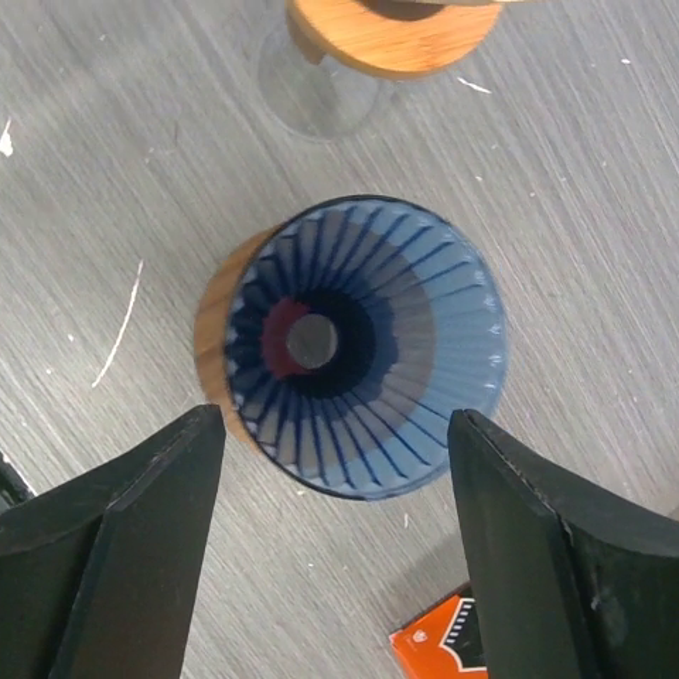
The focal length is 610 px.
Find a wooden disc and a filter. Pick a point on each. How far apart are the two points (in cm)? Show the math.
Wooden disc: at (395, 48), depth ≈ 24.6 cm
Filter: at (362, 350), depth ≈ 25.1 cm
Difference across the image ≈ 12.2 cm
Depth difference = 25.1 − 24.6 = 0.5 cm
Straight-line distance = √(difference across the image² + depth difference²) = √(12.2² + 0.5²) = 12.2 cm
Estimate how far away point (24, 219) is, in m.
0.345
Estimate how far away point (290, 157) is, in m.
0.382
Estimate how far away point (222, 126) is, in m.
0.370
